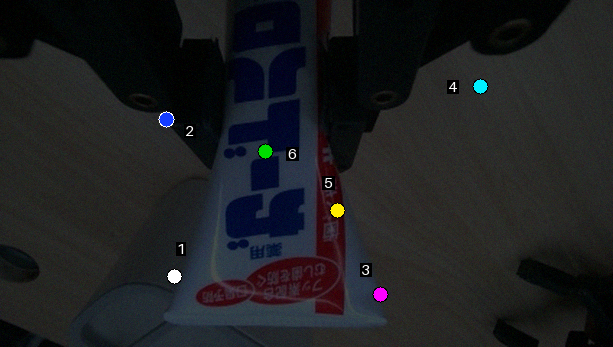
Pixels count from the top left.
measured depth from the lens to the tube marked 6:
7.9 cm
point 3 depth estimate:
32.8 cm
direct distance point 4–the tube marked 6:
20.7 cm
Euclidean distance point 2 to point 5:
19.5 cm
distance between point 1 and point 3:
23.4 cm
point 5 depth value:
7.6 cm
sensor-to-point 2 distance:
23.0 cm
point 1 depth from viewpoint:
16.0 cm
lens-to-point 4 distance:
22.4 cm
